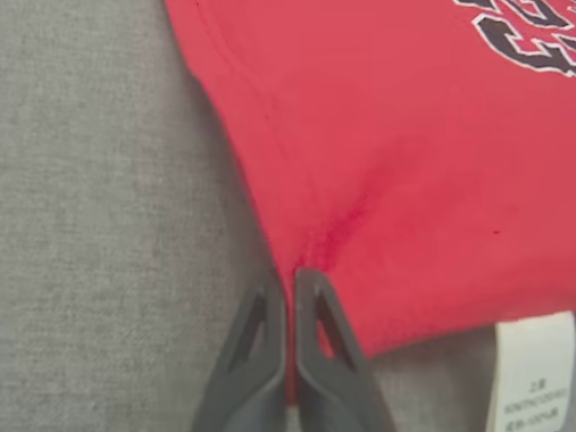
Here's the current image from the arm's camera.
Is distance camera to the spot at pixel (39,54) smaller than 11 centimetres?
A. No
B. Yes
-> A.
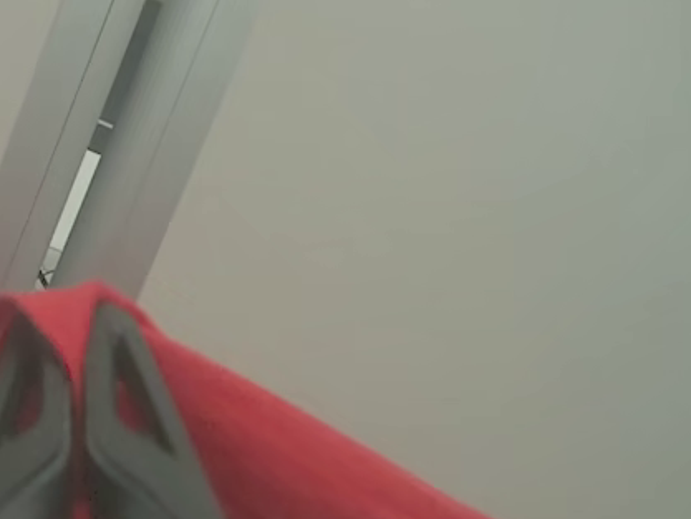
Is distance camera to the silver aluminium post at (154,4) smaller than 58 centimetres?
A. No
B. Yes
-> B.
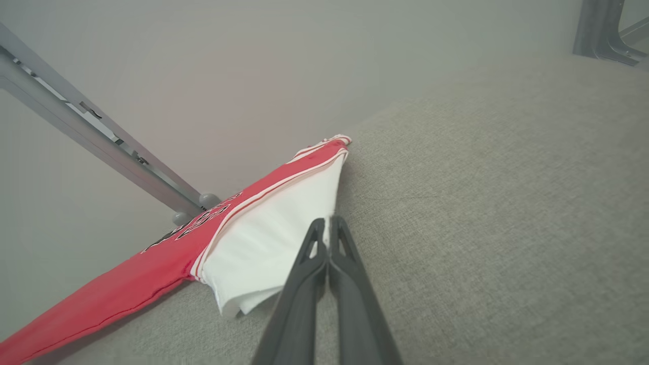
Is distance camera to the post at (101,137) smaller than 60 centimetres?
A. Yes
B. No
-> A.
